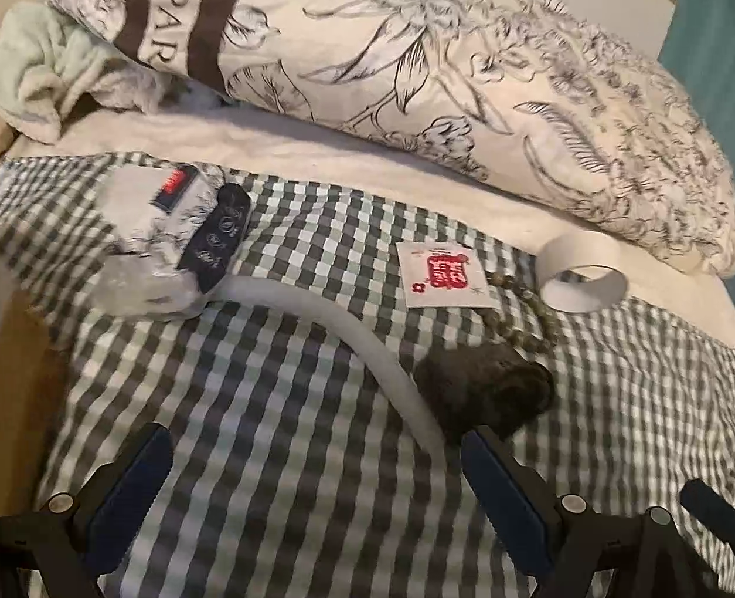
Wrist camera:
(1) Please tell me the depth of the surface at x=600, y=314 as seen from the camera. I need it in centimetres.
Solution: 28.5
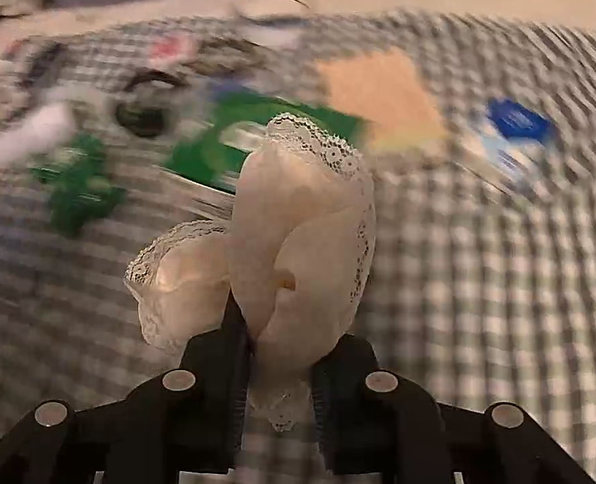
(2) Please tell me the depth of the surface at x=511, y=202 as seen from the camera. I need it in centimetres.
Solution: 25.8
